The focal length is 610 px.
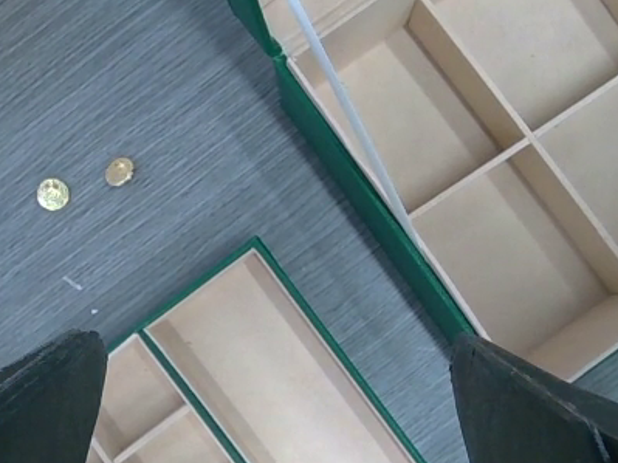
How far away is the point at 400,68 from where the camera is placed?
29.7 centimetres

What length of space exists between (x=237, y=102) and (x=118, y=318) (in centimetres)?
12.0

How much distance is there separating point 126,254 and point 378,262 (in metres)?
0.123

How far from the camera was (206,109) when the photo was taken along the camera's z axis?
0.301m

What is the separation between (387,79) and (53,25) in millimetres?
168

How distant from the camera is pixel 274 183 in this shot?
297mm

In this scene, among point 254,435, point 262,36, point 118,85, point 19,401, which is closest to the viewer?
point 19,401

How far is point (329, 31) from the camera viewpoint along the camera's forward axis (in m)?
0.242

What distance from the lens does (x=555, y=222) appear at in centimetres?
28.9

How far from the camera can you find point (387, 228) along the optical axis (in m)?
0.251

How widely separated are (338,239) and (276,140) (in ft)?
0.187

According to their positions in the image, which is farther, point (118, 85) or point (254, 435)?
point (118, 85)

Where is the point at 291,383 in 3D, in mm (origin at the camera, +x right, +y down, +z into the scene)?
(-8, 72, 284)

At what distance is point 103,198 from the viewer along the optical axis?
0.974 ft

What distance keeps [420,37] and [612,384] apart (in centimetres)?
18.8

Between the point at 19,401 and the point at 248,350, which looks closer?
the point at 19,401

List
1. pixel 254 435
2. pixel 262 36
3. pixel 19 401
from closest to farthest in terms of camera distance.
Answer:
pixel 19 401, pixel 262 36, pixel 254 435

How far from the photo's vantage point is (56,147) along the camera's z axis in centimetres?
29.9

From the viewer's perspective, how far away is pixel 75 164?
29.9 centimetres

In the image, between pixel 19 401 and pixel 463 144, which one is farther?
pixel 463 144

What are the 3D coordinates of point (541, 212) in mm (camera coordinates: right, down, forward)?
(109, -8, 290)

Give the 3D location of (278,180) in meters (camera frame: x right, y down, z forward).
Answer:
(-0.015, -0.024, 0.297)

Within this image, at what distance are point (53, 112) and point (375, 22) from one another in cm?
16.2
